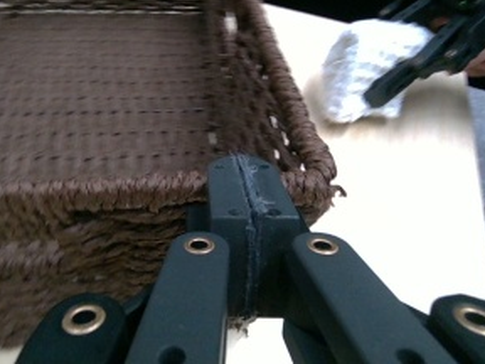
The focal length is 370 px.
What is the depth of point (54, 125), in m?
0.303
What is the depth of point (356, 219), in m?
0.256
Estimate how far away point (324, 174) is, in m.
0.123
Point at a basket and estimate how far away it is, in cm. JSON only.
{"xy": [59, 204], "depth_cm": 9.9}
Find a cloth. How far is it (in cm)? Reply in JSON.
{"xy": [361, 68], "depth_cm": 29.6}
